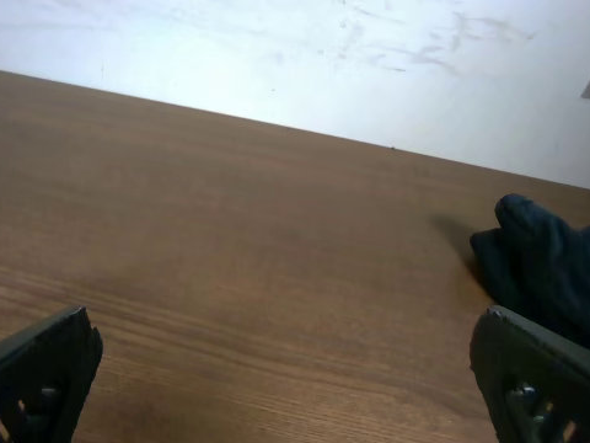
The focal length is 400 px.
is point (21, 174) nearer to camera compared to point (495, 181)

Yep.

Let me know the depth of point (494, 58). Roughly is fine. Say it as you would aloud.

Fifty-three centimetres.

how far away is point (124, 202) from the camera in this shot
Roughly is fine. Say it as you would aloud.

Forty centimetres.

